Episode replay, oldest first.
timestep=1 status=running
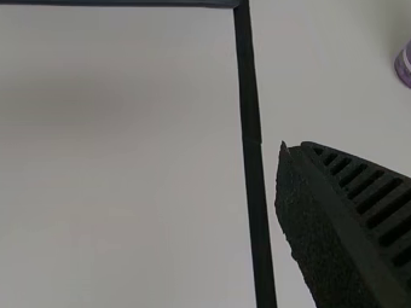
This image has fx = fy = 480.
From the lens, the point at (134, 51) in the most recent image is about 505 mm away.
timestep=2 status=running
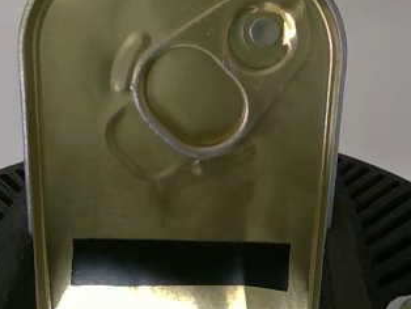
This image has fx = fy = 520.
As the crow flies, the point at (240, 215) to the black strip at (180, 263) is 14 mm.
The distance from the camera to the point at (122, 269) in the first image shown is 421 mm.
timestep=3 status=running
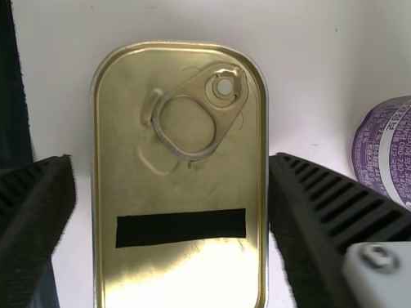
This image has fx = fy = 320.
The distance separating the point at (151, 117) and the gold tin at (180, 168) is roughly 19 mm.
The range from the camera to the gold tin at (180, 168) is 105 mm.
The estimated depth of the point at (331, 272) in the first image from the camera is 89 mm.
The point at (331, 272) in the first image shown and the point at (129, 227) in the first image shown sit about 361 mm from each other.
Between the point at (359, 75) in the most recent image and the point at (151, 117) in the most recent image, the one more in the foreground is the point at (151, 117) in the most recent image.
